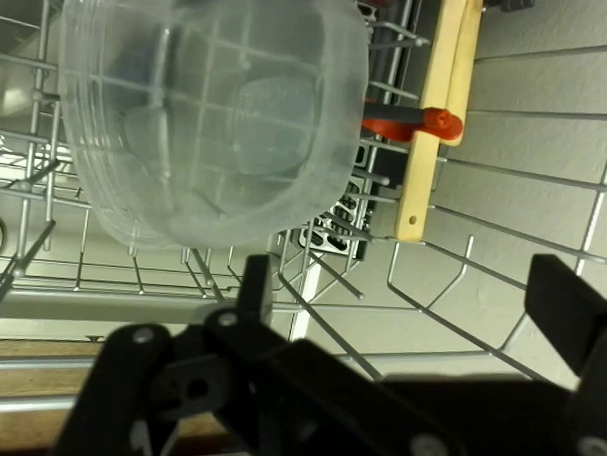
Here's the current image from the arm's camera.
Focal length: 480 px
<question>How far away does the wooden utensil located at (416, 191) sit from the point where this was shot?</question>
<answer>37.3 cm</answer>
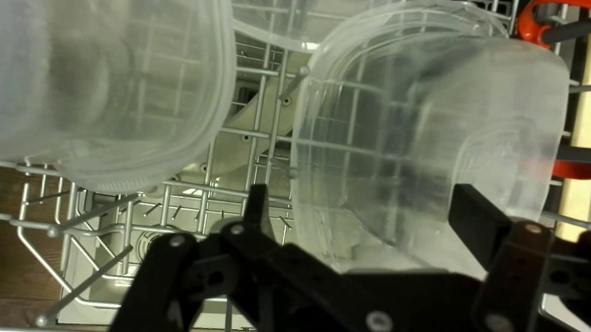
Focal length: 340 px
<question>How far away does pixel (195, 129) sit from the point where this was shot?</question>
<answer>13.3 cm</answer>
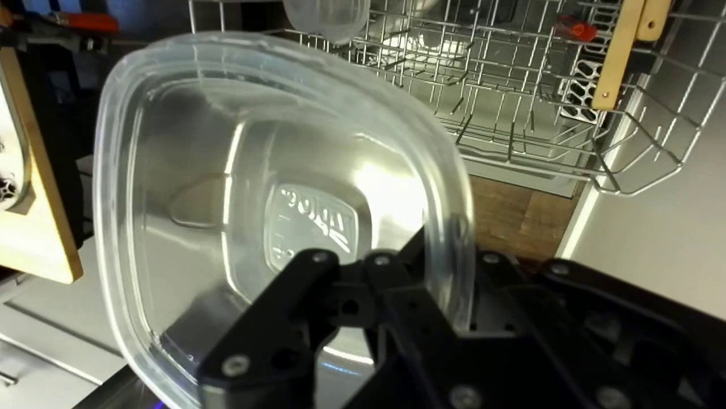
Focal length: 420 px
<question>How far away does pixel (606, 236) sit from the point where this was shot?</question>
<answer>85.3 cm</answer>
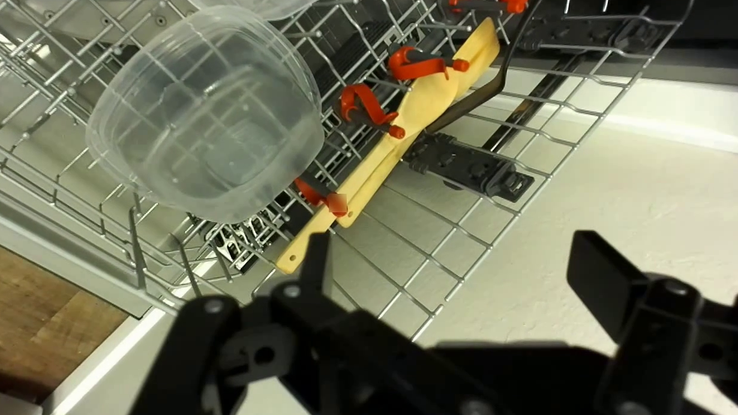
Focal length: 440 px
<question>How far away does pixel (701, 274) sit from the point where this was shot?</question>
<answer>42.1 cm</answer>
